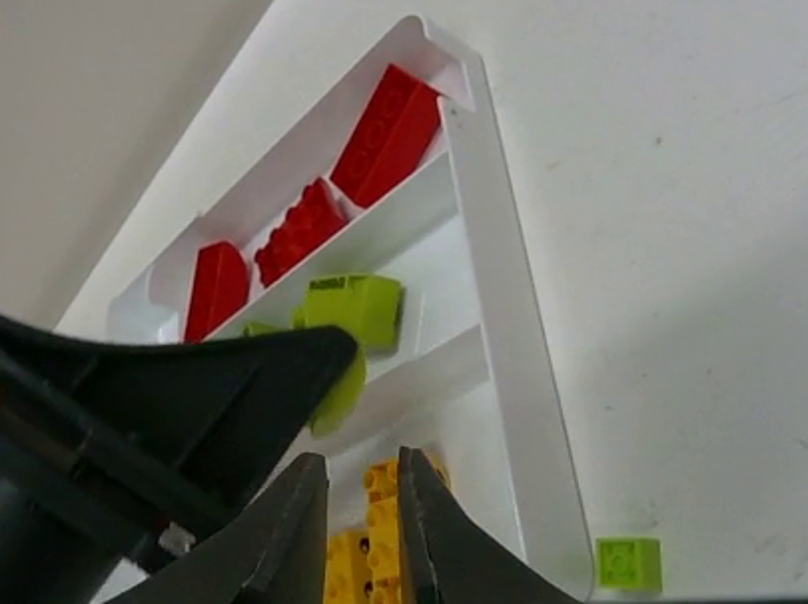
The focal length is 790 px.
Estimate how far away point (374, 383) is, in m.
0.323
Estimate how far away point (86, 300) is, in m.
0.719
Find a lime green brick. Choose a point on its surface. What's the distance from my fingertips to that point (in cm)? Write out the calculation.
Where the fingertips would meet: pixel (360, 468), depth: about 14.9 cm
Lime green brick: pixel (627, 559), depth: about 24.6 cm
Forward = object depth - fingertip depth = 24.6 - 14.9 = 9.7 cm
Right of the fingertips: about 8.0 cm
Down from the fingertips: about 4.1 cm
Distance = sqrt(forward^2 + right^2 + down^2) = sqrt(9.7^2 + 8.0^2 + 4.1^2) = 13.2 cm
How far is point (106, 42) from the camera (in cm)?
55.7
